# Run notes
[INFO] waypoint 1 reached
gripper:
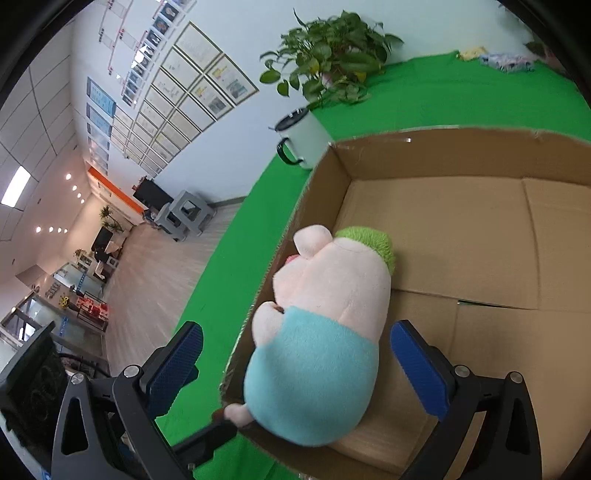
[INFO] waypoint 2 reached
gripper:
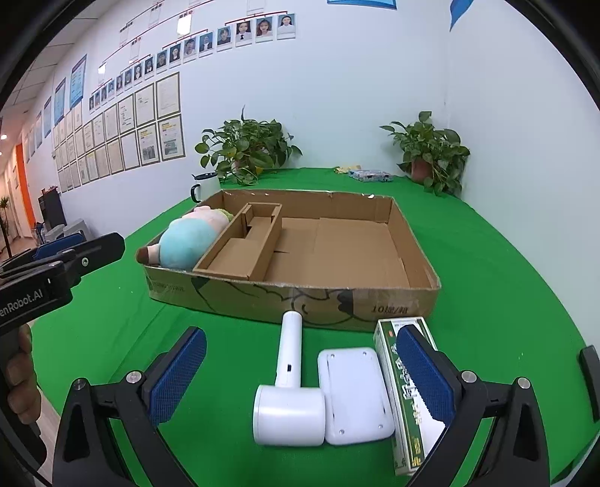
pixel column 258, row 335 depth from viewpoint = 0.29 m
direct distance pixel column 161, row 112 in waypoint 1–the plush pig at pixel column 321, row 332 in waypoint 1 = 2.23 m
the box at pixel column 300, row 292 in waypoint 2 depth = 0.26 m
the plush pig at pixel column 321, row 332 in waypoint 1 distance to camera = 0.13 m
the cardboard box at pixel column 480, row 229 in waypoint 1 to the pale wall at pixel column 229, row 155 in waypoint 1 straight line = 1.90 m
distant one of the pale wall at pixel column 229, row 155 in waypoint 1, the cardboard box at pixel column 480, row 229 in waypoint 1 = The pale wall
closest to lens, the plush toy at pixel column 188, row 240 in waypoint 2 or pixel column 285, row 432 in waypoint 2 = Pixel column 285, row 432 in waypoint 2
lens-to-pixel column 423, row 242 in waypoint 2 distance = 0.50 m
